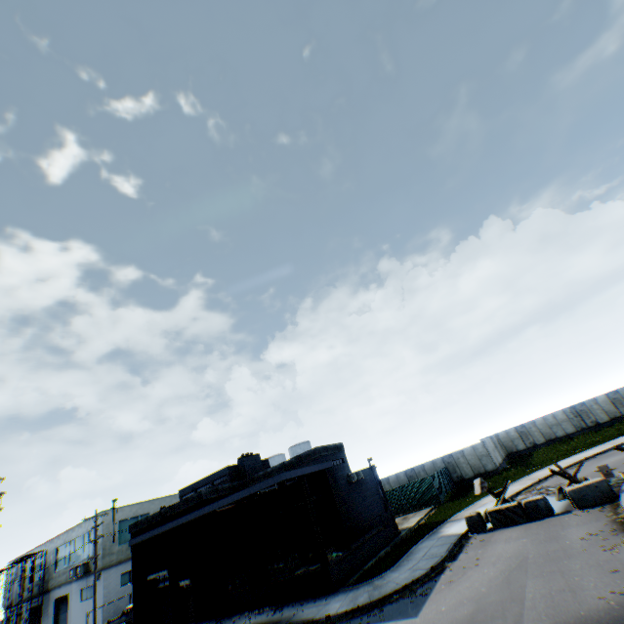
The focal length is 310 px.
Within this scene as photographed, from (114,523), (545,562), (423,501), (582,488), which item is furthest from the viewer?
(114,523)

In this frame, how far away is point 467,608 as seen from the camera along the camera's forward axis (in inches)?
397

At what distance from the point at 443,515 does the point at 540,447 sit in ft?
85.4

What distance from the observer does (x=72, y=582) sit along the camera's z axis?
110 feet

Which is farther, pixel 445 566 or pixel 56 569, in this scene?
pixel 56 569

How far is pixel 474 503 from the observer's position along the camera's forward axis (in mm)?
23857

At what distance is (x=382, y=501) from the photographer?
25.5 m

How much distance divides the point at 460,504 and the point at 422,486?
17.6 ft

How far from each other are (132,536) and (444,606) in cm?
2602

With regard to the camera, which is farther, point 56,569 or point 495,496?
point 56,569

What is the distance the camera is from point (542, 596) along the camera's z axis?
9.23 metres

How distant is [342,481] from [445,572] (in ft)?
32.7

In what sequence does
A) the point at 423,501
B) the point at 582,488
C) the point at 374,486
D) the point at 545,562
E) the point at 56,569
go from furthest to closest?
the point at 56,569 → the point at 423,501 → the point at 374,486 → the point at 582,488 → the point at 545,562

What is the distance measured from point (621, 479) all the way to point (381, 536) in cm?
1420

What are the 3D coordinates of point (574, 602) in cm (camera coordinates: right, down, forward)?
(707, 783, 842)

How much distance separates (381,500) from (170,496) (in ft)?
92.4

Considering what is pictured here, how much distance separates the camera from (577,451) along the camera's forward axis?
28783mm

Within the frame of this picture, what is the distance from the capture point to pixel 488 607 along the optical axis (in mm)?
9684

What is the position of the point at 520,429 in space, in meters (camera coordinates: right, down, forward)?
(28.32, 15.96, 42.38)

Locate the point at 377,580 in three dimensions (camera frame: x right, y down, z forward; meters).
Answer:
(3.17, 13.04, 15.13)

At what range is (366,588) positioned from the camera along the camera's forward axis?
14.6 m

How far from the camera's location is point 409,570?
14.8 metres

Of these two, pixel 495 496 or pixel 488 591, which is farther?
pixel 495 496
